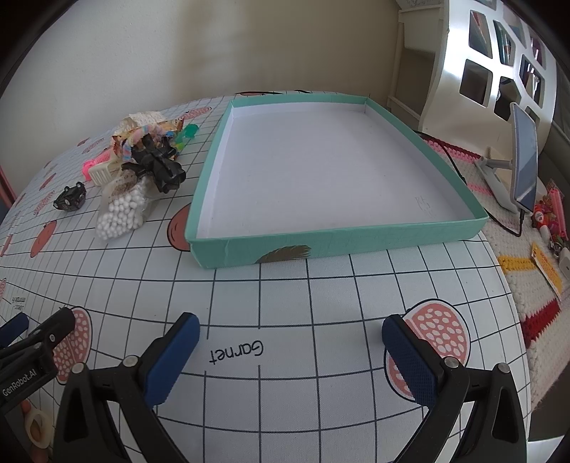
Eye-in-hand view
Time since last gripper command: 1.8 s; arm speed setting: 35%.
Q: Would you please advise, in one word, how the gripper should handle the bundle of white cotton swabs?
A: Gently
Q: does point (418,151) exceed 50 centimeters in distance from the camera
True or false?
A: false
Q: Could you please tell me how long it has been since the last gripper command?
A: It has been 1.8 s since the last gripper command.
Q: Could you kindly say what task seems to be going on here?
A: The robot seems to be getting ready to sort the small items piled on the table into a container.
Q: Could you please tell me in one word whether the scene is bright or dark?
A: Bright
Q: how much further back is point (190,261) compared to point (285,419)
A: about 5.3 centimeters
